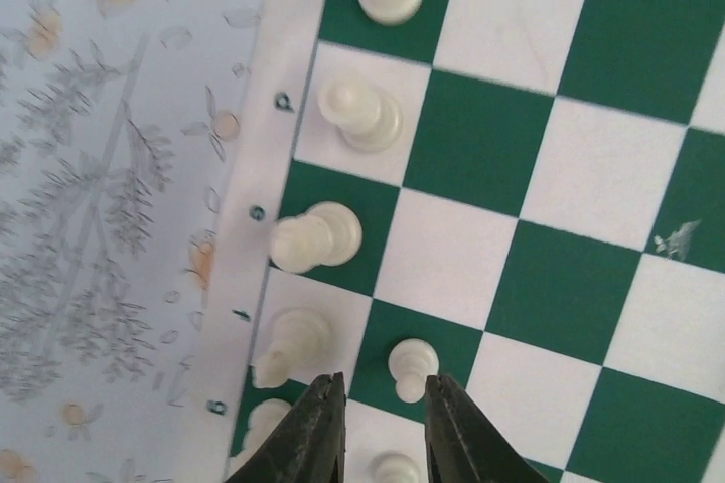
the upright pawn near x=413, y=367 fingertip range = 4.3cm
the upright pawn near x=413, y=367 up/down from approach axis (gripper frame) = down by 2.2cm
